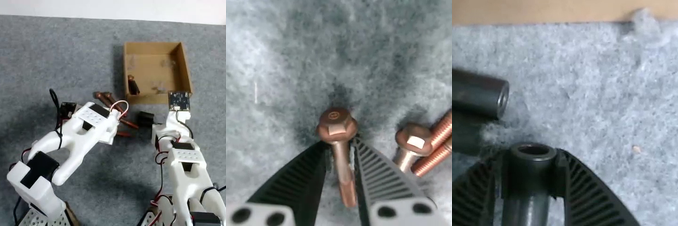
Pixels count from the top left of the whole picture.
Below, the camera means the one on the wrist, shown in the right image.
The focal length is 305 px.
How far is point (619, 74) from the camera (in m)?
0.145
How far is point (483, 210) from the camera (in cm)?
9.0
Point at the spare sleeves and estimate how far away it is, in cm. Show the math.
Location: (465, 91)
Opposite edges: (460, 111), (470, 72)
Span in pixels = sqrt((470 - 460)^2 + (111 - 72)^2) = 40 px
Actual span ≈ 1.7 cm
Distance from the camera = focal length * actual span / span in pixels = 305 * 1.7 / 40 = 13.0 cm
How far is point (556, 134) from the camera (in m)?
0.138
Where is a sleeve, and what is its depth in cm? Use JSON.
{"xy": [527, 199], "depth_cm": 11.1}
